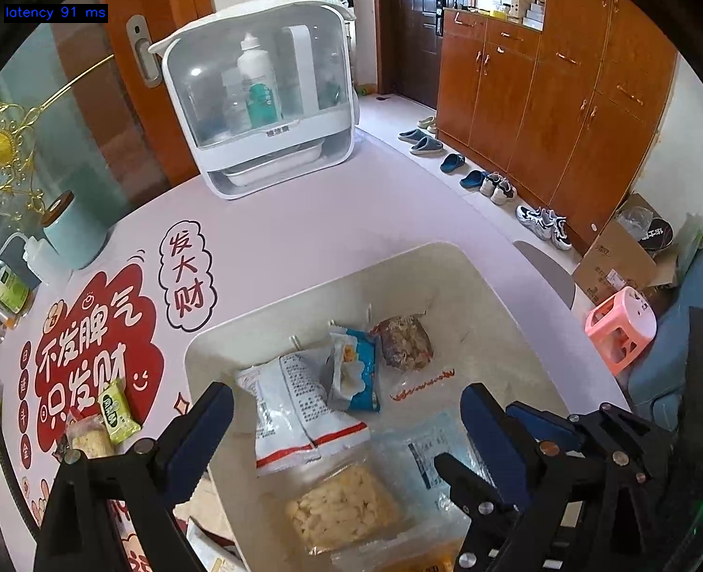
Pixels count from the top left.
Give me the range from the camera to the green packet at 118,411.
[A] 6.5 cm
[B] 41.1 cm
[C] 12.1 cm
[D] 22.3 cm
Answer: D
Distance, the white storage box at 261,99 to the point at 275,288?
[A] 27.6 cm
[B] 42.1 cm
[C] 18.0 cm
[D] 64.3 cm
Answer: A
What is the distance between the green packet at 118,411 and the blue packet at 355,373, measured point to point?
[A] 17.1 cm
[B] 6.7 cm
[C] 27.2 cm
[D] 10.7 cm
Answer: C
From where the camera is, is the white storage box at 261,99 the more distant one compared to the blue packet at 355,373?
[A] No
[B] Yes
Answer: B
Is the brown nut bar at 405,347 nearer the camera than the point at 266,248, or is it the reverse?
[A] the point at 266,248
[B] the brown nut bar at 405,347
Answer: B
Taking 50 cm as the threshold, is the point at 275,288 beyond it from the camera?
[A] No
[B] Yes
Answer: A
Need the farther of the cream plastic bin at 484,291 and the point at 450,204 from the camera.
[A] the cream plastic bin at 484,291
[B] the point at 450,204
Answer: B
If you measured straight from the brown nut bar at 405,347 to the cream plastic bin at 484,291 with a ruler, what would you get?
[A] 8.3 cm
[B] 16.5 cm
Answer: A
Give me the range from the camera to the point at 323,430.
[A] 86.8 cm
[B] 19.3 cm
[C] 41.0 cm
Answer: B
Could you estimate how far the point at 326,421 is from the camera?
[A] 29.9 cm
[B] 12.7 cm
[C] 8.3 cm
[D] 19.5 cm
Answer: D
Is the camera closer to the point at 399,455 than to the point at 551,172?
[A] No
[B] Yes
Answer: B
